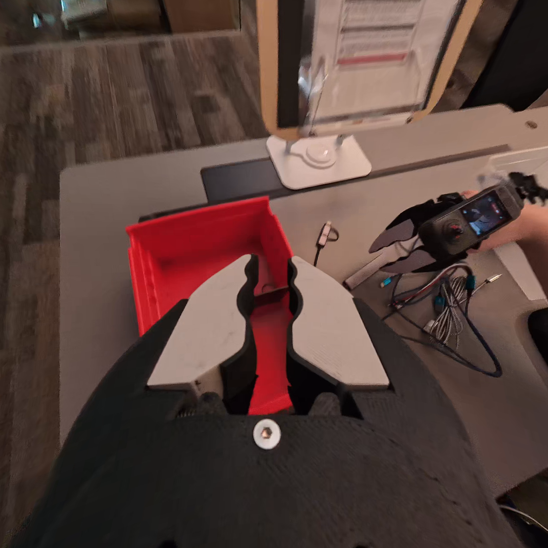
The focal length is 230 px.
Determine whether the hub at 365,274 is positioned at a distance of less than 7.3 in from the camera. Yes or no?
no

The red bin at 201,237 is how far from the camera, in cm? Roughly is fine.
39 cm

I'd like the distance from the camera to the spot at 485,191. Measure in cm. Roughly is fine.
25 cm

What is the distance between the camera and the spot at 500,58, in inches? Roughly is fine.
28 in

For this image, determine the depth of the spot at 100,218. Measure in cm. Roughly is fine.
44 cm

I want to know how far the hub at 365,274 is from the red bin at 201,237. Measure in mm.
307 mm

